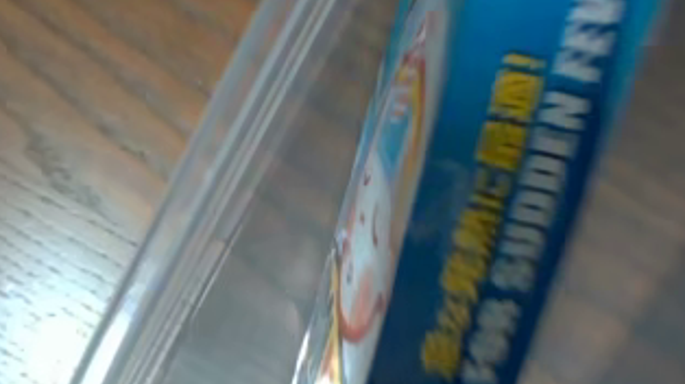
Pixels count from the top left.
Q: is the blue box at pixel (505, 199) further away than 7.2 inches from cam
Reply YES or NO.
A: NO
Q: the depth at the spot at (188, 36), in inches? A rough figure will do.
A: 8 inches
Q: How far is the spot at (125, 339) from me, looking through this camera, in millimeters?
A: 209 millimeters
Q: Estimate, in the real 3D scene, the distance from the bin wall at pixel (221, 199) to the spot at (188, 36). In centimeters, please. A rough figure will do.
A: 5 centimeters
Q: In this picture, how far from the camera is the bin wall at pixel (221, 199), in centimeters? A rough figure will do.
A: 20 centimeters
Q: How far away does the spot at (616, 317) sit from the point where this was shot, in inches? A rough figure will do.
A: 8 inches
